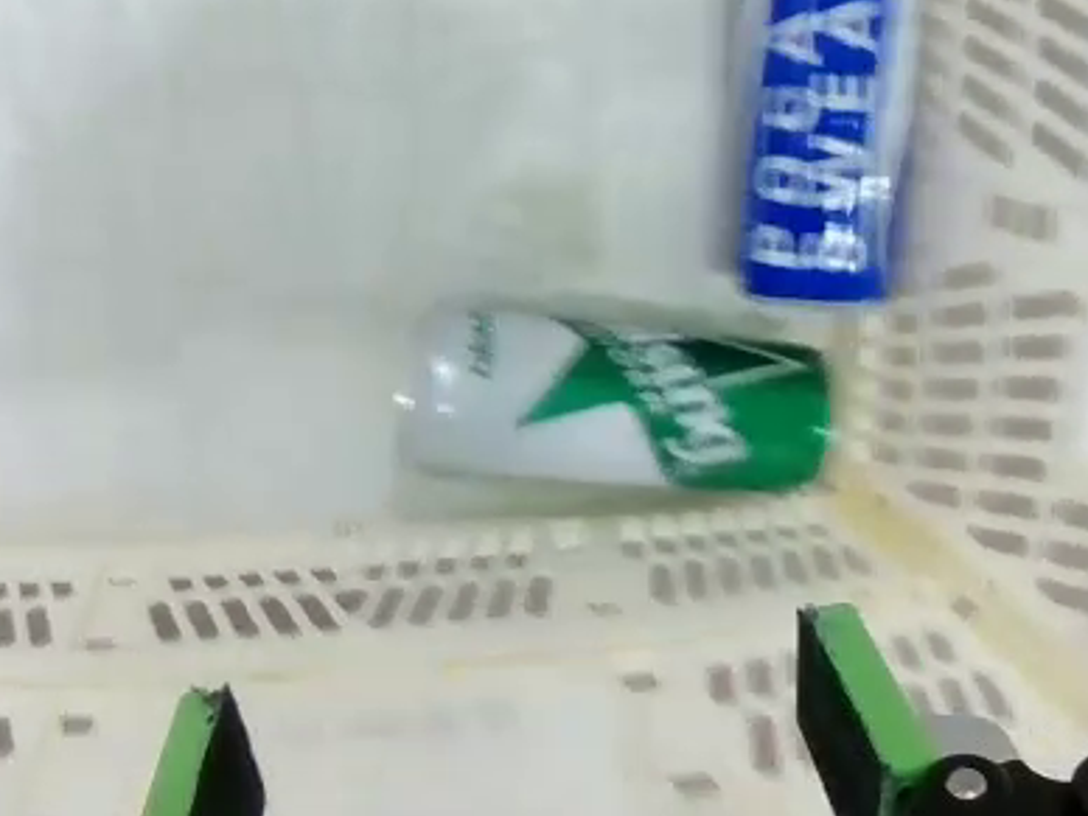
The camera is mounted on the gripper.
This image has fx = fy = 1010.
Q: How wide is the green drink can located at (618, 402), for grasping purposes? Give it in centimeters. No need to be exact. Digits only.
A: 5
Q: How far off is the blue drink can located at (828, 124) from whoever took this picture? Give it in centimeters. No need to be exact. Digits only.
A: 28
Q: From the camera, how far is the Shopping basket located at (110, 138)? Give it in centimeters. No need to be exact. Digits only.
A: 30
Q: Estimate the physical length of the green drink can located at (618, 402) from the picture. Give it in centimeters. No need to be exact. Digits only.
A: 13
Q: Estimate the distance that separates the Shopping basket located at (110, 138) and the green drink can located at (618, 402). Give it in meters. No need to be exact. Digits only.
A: 0.18
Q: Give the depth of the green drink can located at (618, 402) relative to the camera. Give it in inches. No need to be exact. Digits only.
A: 12
